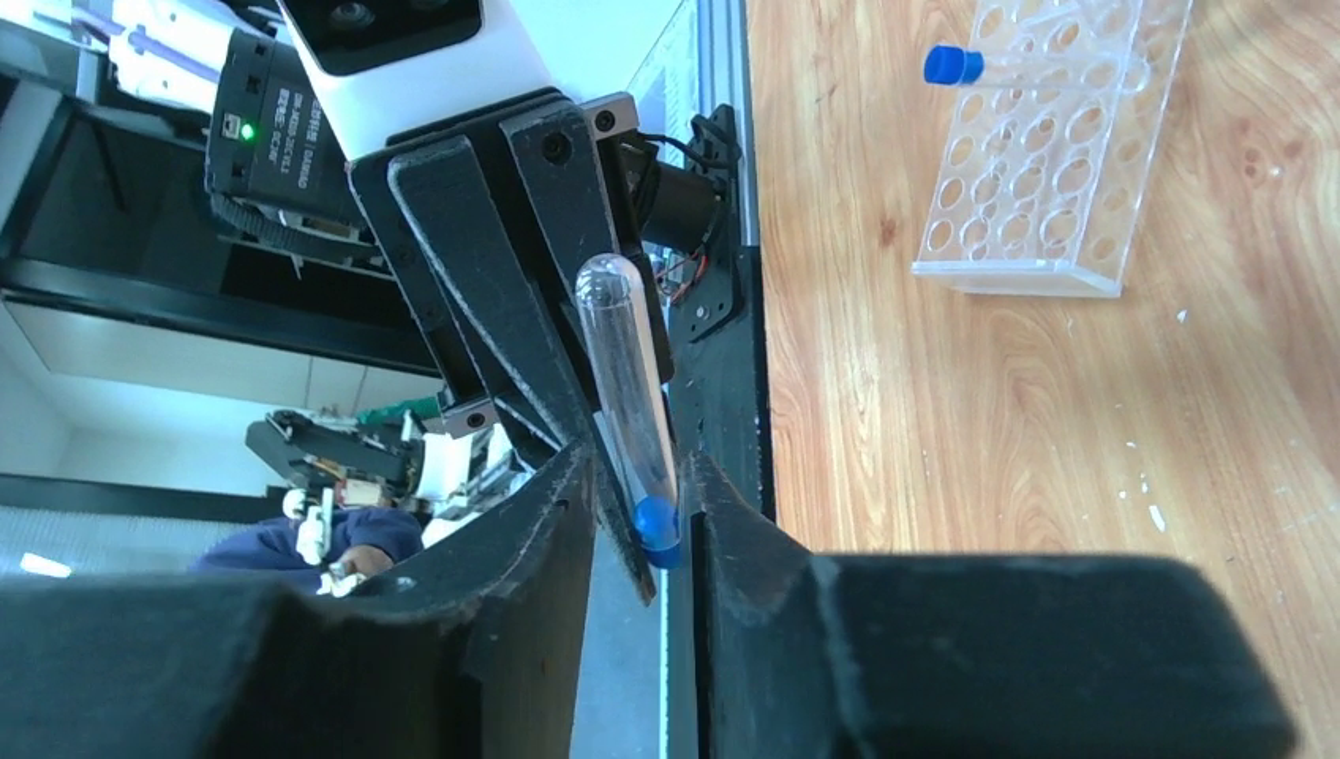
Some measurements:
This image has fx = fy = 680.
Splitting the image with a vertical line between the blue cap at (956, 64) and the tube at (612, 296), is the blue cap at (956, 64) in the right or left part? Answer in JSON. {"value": "right"}
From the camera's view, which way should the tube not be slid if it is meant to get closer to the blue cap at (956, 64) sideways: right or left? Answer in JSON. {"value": "left"}
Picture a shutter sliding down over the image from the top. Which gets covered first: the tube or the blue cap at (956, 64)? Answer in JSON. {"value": "the blue cap"}
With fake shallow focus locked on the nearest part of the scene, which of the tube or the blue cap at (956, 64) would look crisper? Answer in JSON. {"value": "the tube"}
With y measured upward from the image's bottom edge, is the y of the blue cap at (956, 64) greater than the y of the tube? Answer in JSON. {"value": "yes"}
